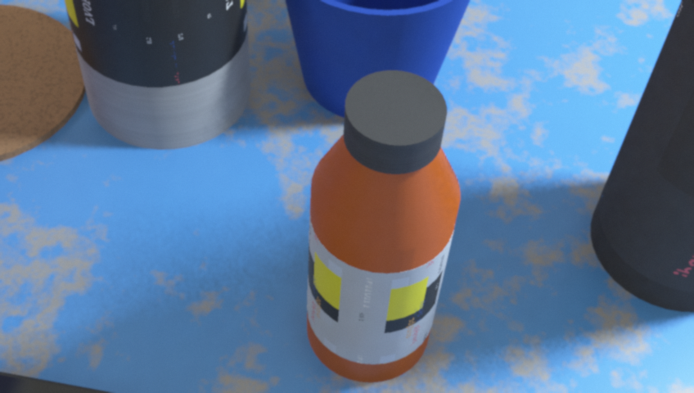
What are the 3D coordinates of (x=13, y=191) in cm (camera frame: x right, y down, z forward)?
(-14.4, -0.2, 41.5)

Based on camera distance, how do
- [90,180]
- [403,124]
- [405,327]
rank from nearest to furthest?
1. [403,124]
2. [405,327]
3. [90,180]

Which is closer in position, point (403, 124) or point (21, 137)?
point (403, 124)

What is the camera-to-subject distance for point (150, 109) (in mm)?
413

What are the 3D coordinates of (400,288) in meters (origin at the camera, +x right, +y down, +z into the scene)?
(0.018, 0.030, 0.316)

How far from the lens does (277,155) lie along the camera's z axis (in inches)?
17.11

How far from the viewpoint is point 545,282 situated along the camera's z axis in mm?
400

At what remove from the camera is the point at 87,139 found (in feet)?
1.428

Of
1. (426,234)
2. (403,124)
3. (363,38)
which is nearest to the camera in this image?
(403,124)

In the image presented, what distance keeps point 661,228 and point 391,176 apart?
0.433ft

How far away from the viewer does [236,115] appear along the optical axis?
1.457ft

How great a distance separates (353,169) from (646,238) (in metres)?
0.142

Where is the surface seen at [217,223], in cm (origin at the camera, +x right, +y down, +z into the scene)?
(-5.5, 1.1, 41.0)

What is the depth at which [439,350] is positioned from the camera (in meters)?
0.378

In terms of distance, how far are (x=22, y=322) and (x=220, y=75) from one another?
130mm

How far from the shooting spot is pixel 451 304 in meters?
0.391

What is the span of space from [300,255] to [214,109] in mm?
78

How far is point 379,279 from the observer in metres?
0.311

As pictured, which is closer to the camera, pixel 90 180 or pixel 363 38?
pixel 363 38

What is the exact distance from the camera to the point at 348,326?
1.109 ft

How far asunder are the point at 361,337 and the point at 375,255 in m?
0.052

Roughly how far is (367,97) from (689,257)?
158 millimetres

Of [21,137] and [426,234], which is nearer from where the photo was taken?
[426,234]
